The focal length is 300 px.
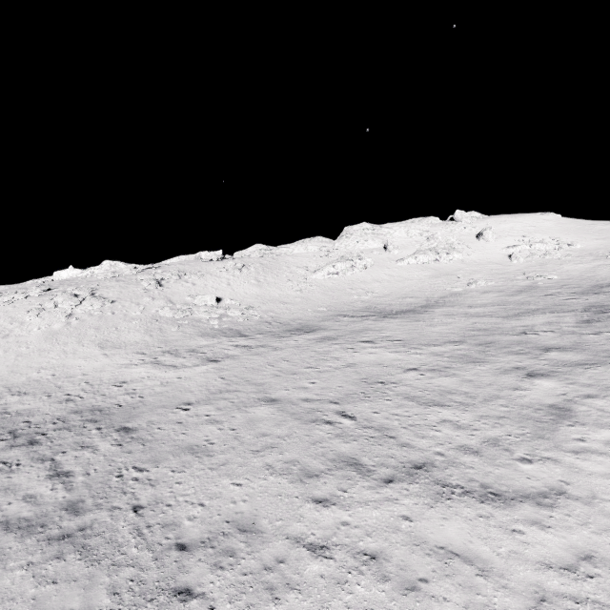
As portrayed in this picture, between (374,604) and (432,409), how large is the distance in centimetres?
853

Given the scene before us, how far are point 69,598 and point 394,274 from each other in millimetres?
47899

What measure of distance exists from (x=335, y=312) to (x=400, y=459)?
977 inches

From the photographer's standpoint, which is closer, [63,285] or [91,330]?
[91,330]

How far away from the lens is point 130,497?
9789mm

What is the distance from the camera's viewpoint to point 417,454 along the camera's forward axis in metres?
11.2

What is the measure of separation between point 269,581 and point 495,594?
5.09 meters

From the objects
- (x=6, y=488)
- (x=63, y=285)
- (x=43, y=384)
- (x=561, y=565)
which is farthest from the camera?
(x=63, y=285)

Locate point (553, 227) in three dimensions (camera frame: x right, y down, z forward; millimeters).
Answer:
(47495, -14859, 58344)

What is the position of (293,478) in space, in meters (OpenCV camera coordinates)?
(-0.40, 5.87, 10.29)

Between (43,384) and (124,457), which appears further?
(43,384)

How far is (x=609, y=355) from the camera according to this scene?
54.5ft

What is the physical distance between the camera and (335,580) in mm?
7195

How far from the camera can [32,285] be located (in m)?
43.3

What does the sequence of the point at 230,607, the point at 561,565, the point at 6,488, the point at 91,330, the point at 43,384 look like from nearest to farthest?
the point at 230,607
the point at 561,565
the point at 6,488
the point at 43,384
the point at 91,330

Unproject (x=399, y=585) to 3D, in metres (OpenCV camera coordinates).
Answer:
(2.19, 6.48, 7.04)

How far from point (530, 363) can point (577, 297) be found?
64.0ft

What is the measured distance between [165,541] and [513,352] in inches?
780

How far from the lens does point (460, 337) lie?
21906 millimetres

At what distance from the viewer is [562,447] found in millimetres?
10977

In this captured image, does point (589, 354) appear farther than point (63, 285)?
No

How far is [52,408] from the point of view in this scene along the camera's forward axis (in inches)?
651

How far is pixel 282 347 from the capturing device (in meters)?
23.8
